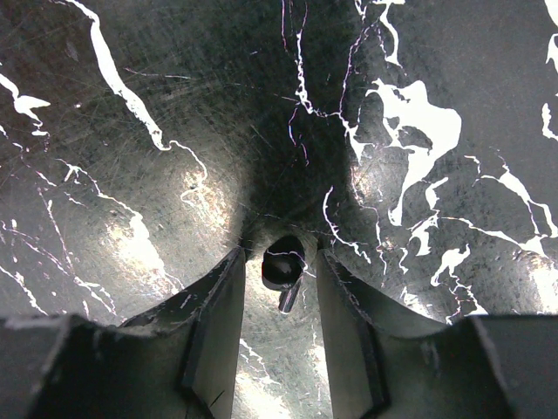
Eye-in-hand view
please estimate depth for the spot at pixel (436, 255)
[A] 92 mm
[B] 149 mm
[C] 241 mm
Answer:
[B]
Please estimate how far the spot at pixel (341, 35) lies from the spot at pixel (311, 70). Answer in mm. A rough figure will do.
Answer:
15 mm
What's the z-distance of the spot at pixel (180, 312) from the camera?
[A] 127 mm
[B] 54 mm
[C] 83 mm
[D] 35 mm
Answer:
[C]
Would you say the spot at pixel (355, 298) lies more than 70 mm from where the camera is?
[A] Yes
[B] No
Answer:
[A]
From this vantage point, how far off is the spot at pixel (341, 35)?
[A] 116 mm
[B] 254 mm
Answer:
[A]
The spot at pixel (311, 70) is how far from the camera?
[A] 209 mm
[B] 121 mm
Answer:
[B]
